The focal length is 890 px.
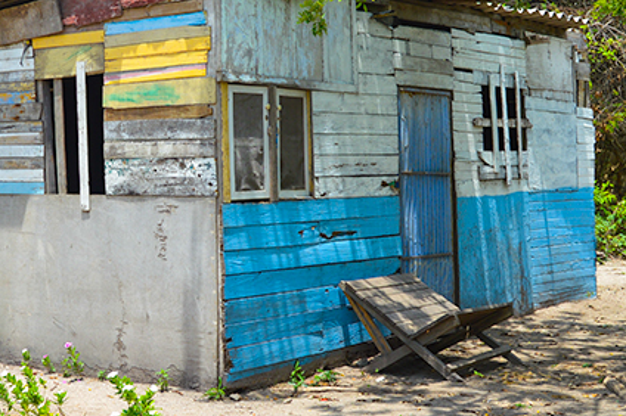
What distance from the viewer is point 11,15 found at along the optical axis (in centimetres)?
810

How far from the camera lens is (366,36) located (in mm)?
8730

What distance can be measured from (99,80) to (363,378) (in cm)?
400

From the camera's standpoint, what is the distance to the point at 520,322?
10853 mm

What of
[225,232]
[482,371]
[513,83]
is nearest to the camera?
[225,232]

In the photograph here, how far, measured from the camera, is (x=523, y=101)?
11303mm

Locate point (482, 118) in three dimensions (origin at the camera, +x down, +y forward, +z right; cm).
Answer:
(-103, 1048, 189)

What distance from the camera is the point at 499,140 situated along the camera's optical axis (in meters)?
10.8

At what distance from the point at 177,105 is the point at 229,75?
1.64ft

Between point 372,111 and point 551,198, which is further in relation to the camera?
point 551,198

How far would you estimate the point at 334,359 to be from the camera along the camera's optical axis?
8.26 metres

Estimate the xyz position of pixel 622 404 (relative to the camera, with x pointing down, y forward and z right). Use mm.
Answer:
(1487, 7312, 2312)

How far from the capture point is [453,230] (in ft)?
32.9

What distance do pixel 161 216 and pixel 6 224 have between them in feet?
6.37

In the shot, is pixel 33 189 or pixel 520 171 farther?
pixel 520 171

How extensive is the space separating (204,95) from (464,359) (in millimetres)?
3468

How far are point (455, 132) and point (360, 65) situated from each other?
185 cm

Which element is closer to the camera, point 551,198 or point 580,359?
point 580,359

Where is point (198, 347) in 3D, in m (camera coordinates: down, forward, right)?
(1.13, 7.20, -0.93)

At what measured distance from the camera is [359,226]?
339 inches

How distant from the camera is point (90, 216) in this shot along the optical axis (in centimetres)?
773

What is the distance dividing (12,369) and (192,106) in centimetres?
324

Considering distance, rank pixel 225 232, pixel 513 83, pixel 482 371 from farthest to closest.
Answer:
pixel 513 83 > pixel 482 371 > pixel 225 232
